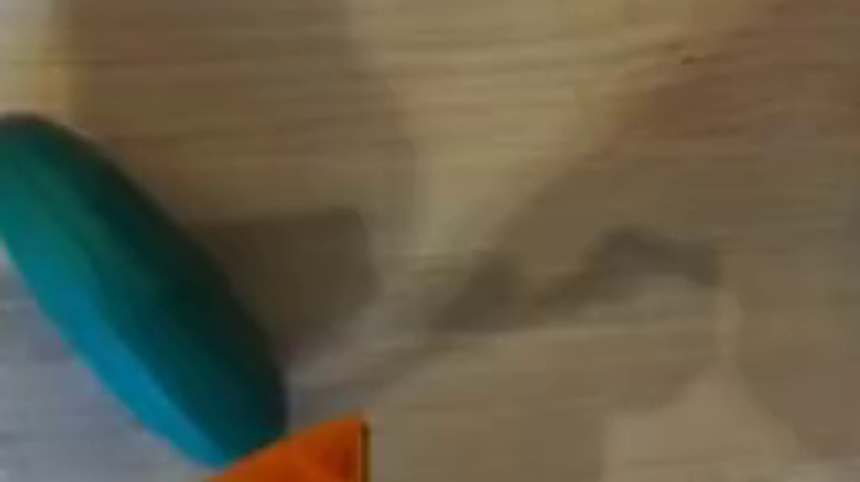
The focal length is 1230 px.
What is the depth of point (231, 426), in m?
0.26
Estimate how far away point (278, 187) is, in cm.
27.8
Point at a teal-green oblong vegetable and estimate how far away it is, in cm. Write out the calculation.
Location: (123, 281)
Edge pixels: (66, 340), (184, 230)
Apparent size = sqrt((184 - 66)**2 + (340 - 230)**2) = 161 px
True size ~ 3.3 cm
Depth = focal length * true size / apparent size = 1230 * 3.3 / 161 = 25.2 cm
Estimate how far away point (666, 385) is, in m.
0.33
